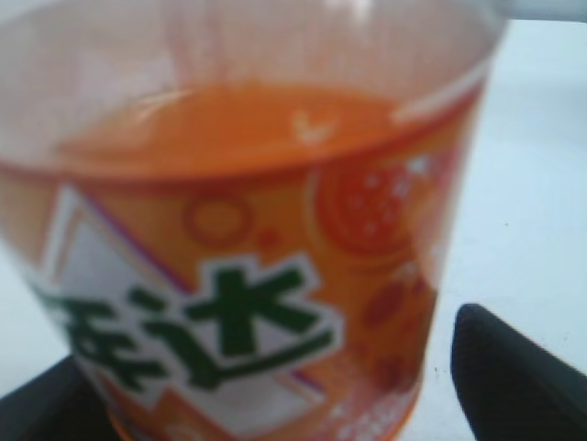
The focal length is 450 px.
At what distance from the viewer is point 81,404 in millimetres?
81

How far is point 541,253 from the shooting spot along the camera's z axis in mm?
249

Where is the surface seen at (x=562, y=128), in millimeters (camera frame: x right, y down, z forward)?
(203, -58, 343)

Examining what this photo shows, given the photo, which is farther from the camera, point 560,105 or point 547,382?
point 560,105

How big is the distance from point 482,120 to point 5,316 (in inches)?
13.39

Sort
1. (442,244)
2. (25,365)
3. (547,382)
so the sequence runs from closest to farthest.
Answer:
1. (547,382)
2. (25,365)
3. (442,244)

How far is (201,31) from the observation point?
0.382m

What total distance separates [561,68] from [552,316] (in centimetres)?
29.8

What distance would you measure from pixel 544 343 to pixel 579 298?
3.7 centimetres

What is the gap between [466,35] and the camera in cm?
44.6

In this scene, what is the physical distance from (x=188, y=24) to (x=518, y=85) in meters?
0.289

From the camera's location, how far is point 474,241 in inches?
10.10

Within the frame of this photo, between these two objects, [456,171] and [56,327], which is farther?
[456,171]

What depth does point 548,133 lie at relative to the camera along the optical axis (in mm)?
338

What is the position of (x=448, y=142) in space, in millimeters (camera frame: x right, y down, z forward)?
(114, -46, 333)

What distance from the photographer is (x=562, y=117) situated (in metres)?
0.356

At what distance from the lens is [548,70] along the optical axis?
41.8 centimetres

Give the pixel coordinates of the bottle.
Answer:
(239, 231)
